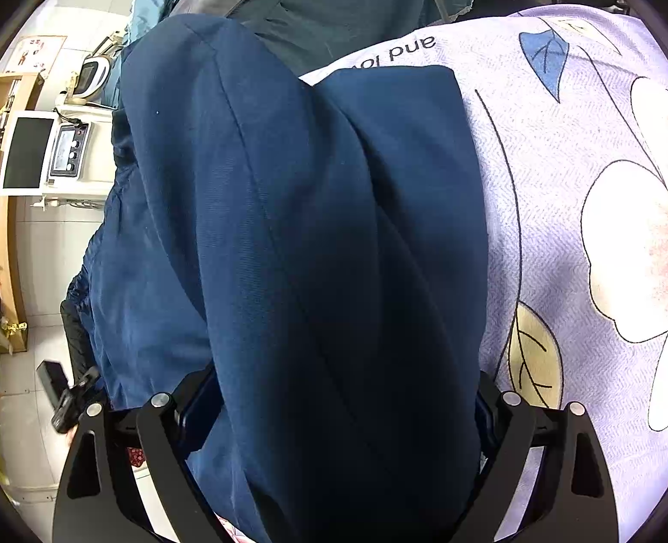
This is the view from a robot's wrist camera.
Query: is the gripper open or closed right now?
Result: The gripper is open, with its jaws spread wide apart.
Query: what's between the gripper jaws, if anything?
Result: dark blue fabric
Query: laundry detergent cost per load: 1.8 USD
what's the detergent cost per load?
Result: The detergent costs 1.8 USD per load.
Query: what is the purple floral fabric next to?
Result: the dark blue cloth
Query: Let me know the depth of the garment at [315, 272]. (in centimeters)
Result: Around 7 centimetres
